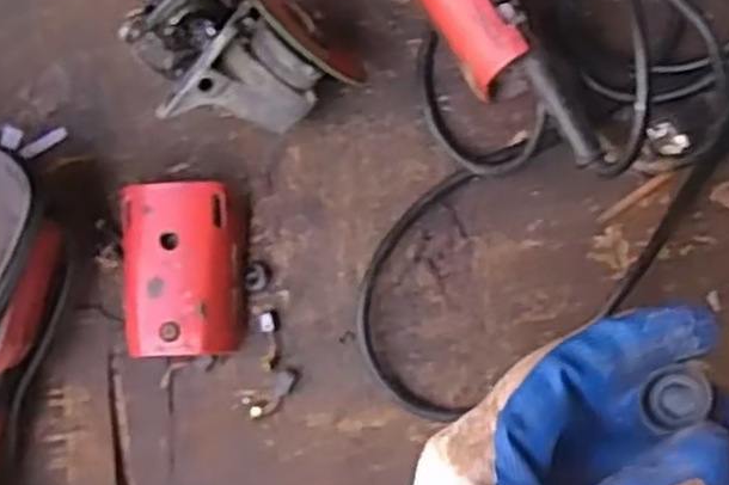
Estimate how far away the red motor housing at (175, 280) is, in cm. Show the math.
Edges: (182, 180), (182, 358)
Actual size ≈ 8.9 cm
Size in pixels = 358 − 180 = 178 px
Focal length ≈ 960 px
Distance = focal length × actual size ÷ size in pixels = 960 × 8.9 ÷ 178 = 48.0 cm
